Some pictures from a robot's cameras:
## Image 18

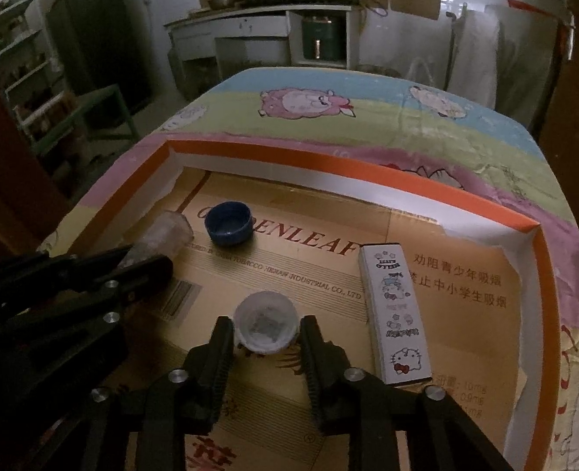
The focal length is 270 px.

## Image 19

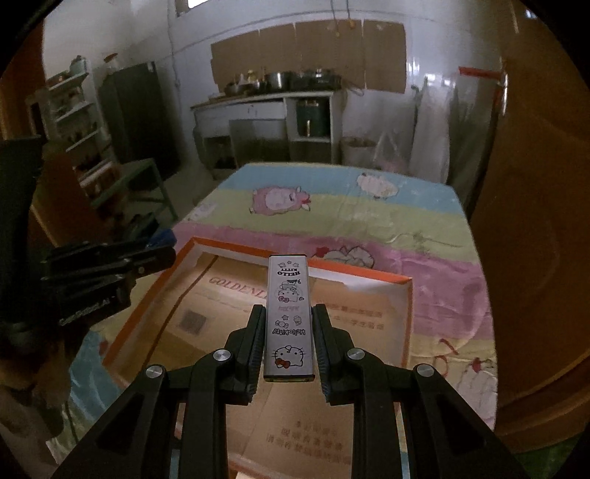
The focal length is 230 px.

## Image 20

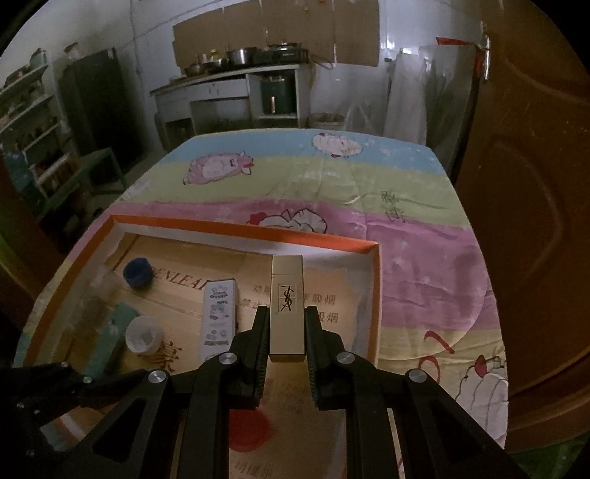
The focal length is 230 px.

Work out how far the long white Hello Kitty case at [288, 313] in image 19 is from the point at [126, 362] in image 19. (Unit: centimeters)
About 24.4 cm
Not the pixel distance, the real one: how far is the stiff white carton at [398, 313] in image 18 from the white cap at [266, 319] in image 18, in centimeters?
About 6.2 cm
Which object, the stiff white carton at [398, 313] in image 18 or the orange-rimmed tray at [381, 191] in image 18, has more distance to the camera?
The orange-rimmed tray
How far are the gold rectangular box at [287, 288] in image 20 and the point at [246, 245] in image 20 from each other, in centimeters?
About 9.0 cm
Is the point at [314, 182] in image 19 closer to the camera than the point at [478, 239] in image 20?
Yes
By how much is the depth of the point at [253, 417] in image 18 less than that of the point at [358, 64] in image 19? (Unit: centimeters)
119.6 cm
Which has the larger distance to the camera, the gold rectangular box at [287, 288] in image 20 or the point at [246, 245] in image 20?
The point at [246, 245] in image 20
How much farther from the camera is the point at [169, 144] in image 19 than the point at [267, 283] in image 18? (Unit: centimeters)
209.2 cm
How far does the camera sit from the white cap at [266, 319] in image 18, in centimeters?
About 11.7 cm
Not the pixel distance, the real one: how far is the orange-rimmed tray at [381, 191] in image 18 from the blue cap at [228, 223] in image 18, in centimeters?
About 10.2 cm
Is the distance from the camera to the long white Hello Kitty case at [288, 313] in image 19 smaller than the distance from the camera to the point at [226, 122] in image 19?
Yes
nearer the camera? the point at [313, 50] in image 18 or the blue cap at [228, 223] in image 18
The blue cap at [228, 223] in image 18
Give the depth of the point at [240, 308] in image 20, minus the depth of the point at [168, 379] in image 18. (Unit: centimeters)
9.7 cm
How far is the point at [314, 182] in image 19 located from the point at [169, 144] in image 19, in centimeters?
About 260.9 cm
